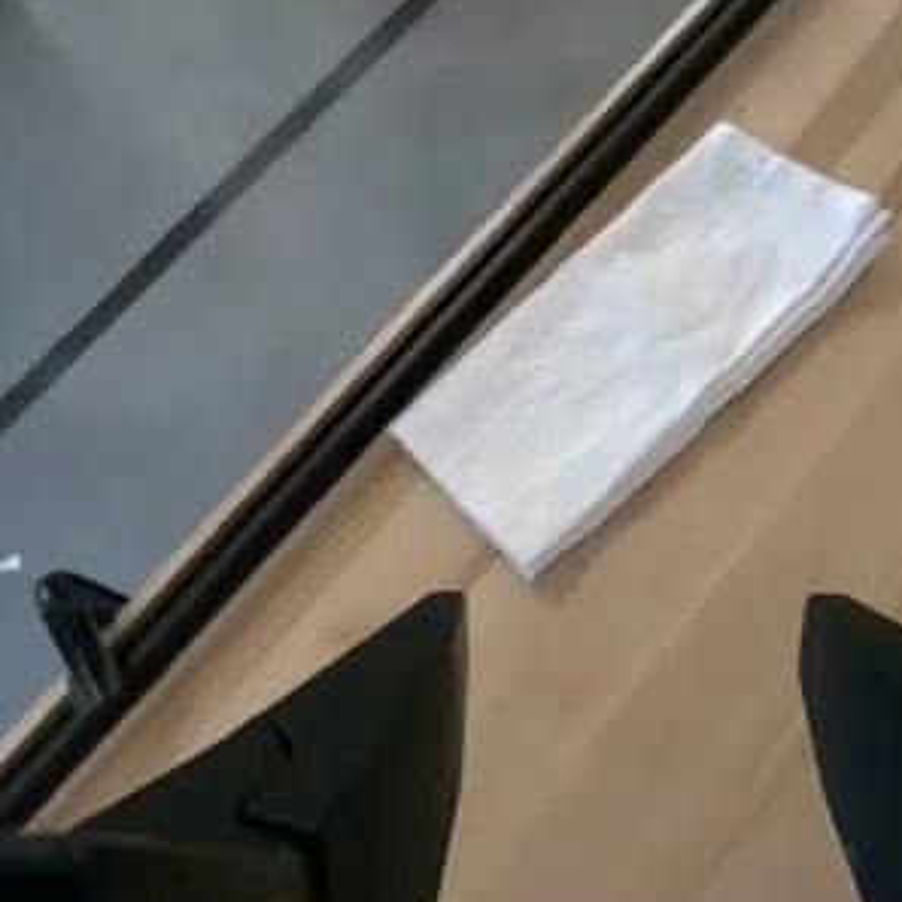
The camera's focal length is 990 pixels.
1. To slide the white napkin near (590, 387) toward the centre of the photo, which side of it should I push, right or left?
Right
2. Which side of the white napkin near (590, 387) do I nudge, left or right, so it ends up closer to the middle of the image?
Right
